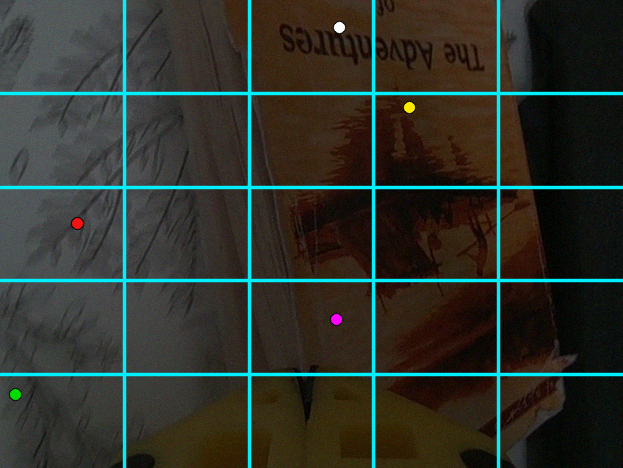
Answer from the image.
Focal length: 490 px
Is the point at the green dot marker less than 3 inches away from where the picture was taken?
no
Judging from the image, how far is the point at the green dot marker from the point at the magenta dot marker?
around 2.6 inches
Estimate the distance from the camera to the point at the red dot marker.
around 4.1 inches
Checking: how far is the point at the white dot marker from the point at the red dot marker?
around 2.9 inches
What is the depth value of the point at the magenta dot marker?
around 4.2 inches
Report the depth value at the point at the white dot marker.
around 4.3 inches
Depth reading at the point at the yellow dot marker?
around 4.8 inches
